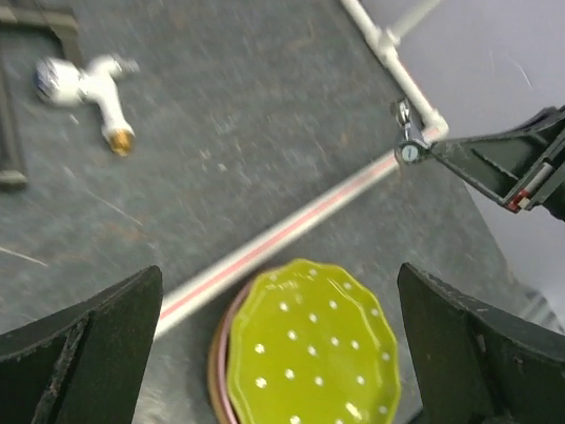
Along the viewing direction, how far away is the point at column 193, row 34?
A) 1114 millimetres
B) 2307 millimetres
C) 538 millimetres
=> C
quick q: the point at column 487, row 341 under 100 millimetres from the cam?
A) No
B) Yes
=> B
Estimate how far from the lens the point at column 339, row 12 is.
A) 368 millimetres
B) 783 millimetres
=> B
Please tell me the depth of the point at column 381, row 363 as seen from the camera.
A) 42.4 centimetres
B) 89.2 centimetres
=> A
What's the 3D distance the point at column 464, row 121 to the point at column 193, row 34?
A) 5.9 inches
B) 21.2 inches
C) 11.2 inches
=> B
